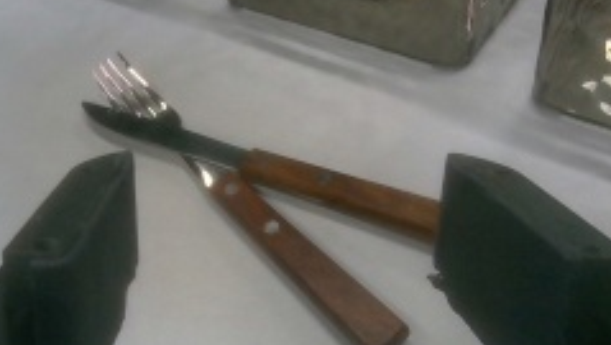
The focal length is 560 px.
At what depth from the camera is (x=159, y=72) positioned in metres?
0.299

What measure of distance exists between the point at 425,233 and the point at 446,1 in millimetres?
100

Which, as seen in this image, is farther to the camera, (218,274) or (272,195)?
(272,195)

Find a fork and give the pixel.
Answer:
(279, 241)

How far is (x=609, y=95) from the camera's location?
8.56 inches

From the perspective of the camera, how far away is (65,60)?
32.3 centimetres

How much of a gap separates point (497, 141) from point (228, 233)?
0.377 feet

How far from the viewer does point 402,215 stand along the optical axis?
0.208 m

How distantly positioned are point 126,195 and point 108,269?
1.6cm

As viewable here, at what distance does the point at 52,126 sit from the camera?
0.285 metres

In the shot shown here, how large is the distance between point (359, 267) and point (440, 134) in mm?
72

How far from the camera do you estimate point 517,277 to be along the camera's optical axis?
0.083 metres

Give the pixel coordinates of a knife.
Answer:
(297, 177)

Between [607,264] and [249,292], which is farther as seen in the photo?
[249,292]

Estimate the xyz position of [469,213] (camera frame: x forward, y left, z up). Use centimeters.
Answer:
(9.4, -2.6, -0.7)

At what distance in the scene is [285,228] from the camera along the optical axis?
0.686ft

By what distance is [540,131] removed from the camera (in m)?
0.236

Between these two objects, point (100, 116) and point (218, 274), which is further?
point (100, 116)

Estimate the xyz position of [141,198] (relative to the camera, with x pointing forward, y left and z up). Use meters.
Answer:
(0.243, 0.074, -0.012)
